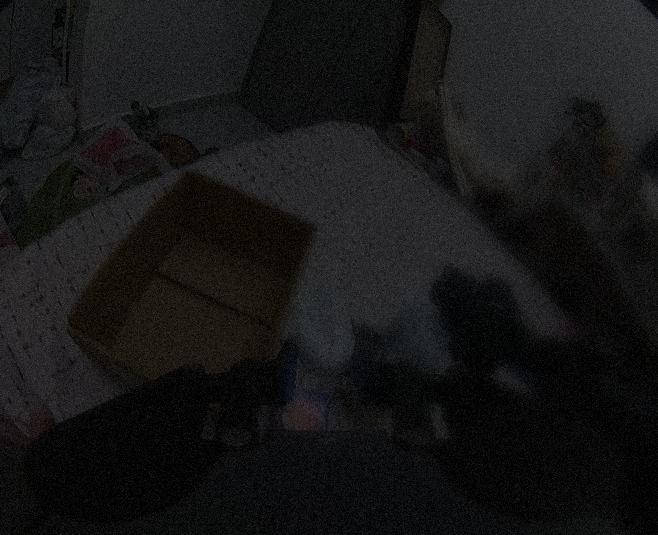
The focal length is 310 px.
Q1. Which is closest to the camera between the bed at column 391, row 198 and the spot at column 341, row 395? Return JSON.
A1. {"result": "spot at column 341, row 395"}

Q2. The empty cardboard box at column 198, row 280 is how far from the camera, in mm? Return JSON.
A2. {"result_mm": 307}

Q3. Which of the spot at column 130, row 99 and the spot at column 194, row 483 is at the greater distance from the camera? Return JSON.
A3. {"result": "spot at column 130, row 99"}

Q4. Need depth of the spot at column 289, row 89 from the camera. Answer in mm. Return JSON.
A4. {"result_mm": 1264}

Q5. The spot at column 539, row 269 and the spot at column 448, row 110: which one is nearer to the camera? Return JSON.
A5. {"result": "spot at column 448, row 110"}

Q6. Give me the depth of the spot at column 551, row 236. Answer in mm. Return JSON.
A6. {"result_mm": 797}

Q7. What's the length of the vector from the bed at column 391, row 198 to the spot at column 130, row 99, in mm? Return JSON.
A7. {"result_mm": 1168}

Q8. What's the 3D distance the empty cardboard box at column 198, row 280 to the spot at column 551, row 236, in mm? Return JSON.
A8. {"result_mm": 1010}

